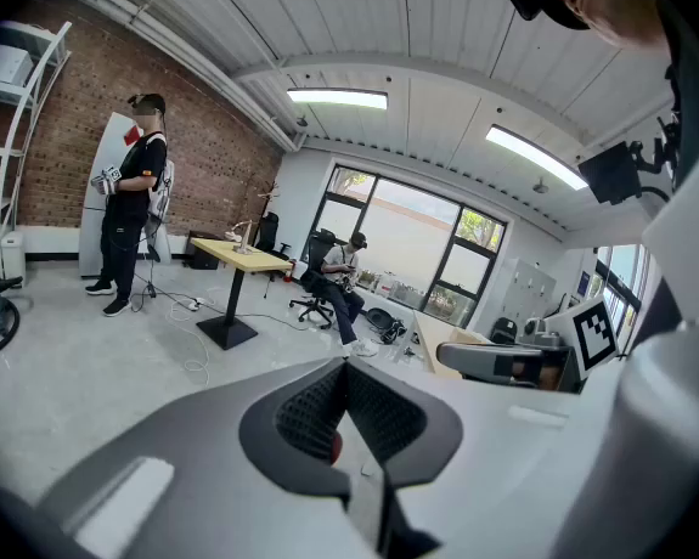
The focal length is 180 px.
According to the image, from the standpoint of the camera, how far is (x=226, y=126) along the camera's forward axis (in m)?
1.91

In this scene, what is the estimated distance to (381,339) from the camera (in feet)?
8.44

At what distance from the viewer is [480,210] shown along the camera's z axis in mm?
2856

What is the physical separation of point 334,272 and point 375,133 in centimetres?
231.4

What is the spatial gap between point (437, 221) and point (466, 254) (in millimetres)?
820

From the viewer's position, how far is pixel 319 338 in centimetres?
197.6

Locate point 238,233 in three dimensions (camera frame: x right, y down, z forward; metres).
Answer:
(-2.213, -0.899, 3.238)

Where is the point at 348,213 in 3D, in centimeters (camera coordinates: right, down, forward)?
(-2.1, -132.2, 349.0)

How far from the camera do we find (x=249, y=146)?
249.1 cm

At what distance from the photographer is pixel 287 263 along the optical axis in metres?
1.50

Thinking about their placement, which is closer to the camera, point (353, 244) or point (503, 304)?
point (353, 244)

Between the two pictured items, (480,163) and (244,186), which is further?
(244,186)

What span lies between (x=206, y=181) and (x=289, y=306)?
2321mm

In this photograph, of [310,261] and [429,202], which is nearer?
[310,261]

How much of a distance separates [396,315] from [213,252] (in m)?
2.96

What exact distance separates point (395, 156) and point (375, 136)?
1.696 ft

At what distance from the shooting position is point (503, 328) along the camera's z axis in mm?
2568

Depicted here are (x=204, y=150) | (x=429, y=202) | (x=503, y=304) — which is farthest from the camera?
(x=429, y=202)

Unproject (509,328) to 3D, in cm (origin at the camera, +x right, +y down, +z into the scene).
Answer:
(274.1, 87.2, 252.2)

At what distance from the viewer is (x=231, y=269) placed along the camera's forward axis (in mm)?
2832

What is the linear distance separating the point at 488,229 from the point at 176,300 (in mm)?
4697

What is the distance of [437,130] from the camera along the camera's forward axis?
1793mm

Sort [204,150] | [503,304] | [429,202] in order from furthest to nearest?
1. [429,202]
2. [503,304]
3. [204,150]
